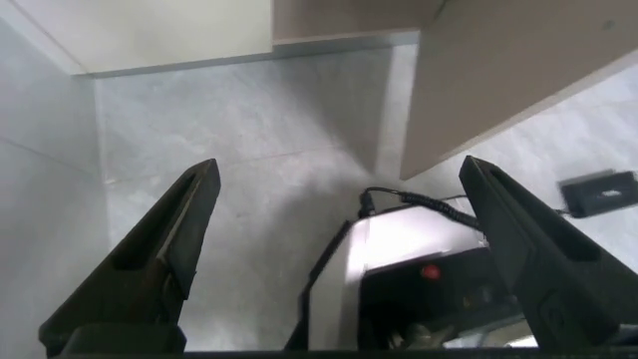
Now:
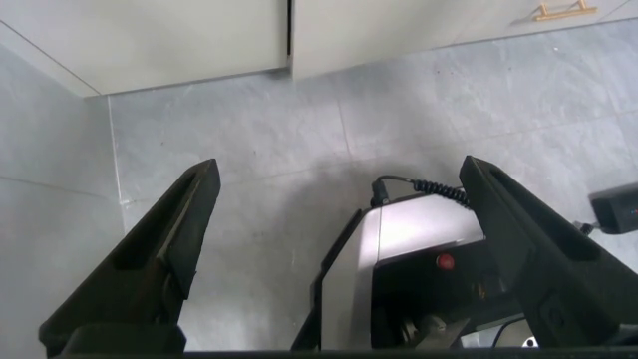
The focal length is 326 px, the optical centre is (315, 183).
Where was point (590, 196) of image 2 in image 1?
[559, 184]
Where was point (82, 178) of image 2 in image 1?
[68, 151]
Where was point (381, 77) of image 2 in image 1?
[363, 68]
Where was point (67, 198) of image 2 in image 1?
[52, 168]
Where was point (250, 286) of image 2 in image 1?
[233, 265]
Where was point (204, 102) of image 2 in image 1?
[192, 87]
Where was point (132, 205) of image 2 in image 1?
[117, 185]
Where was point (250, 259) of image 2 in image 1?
[234, 239]
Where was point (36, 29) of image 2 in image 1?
out of view
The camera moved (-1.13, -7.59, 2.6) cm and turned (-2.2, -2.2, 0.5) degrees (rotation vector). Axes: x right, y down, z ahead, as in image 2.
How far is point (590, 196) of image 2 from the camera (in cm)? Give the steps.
Same point in image 1: (559, 184)
Lens distortion: too large to triangulate
Depth: about 87.8 cm
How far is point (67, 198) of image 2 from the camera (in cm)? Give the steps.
Same point in image 1: (52, 168)
Lens distortion: small
Corrected for the turn = (52, 168) rotated by (2.2, 2.2, -0.5) degrees = (71, 158)
Disparity in y = 158 - 198 = -40 px
Pixels from centre = 158 - 183 = -25 px
Depth = (focal length * move down - pixels from centre * move ahead) / disparity = (326 * (-7.59) - (-25) * 2.6) / (-40) = (-2474.34 - (-65)) / (-40) = -2409.34 / (-40) = 60.2 cm
